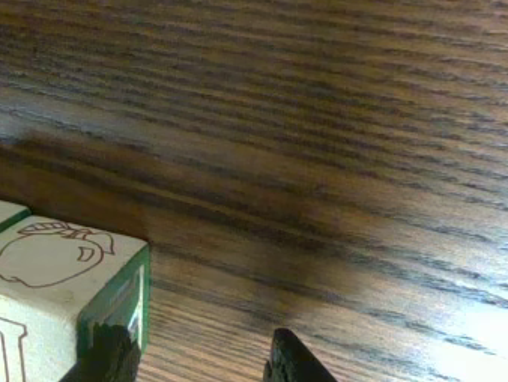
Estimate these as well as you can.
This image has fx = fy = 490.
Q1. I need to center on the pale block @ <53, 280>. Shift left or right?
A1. left

